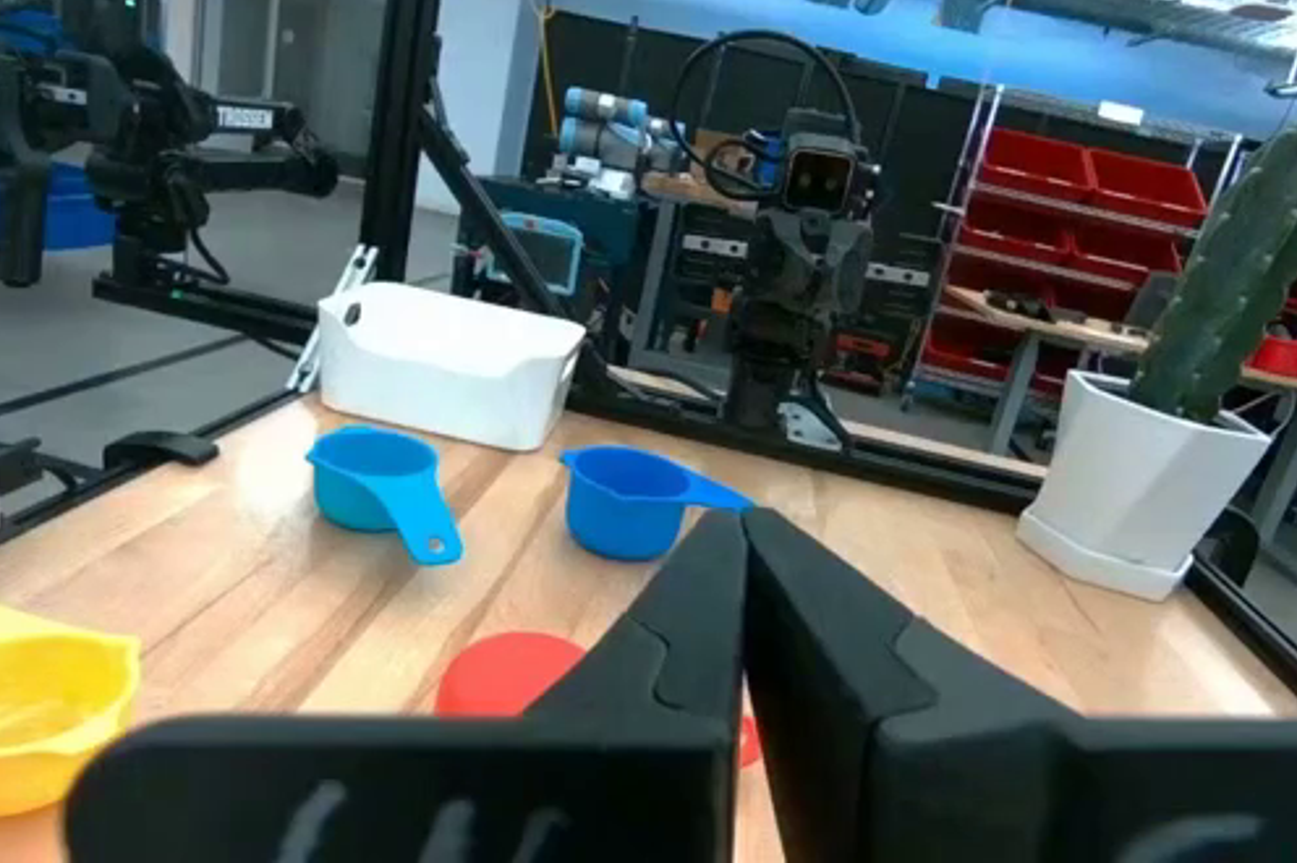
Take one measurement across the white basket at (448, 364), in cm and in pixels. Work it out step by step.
Actual size ≈ 18.7 cm
Edges: (320, 337), (565, 391)
Size in pixels = √((565 - 320)² + (391 - 337)²) = 251 px
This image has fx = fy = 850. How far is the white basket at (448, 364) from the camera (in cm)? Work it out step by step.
Distance = focal length · actual size / size in pixels = 850 · 18.7 / 251 = 63.3 cm
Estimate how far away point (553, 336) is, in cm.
72.1
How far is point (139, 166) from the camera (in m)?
0.731
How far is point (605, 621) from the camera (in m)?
0.443
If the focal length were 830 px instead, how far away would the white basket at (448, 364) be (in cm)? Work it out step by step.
Distance = focal length · actual size / size in pixels = 830 · 18.7 / 251 = 61.8 cm
